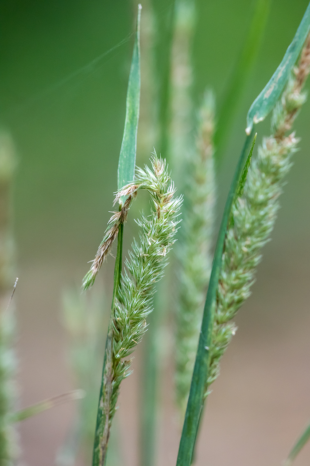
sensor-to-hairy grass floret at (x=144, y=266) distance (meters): 0.102
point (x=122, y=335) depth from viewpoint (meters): 0.104
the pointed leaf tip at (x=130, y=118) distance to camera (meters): 0.111
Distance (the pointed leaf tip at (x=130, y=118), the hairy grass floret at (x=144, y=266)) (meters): 0.028
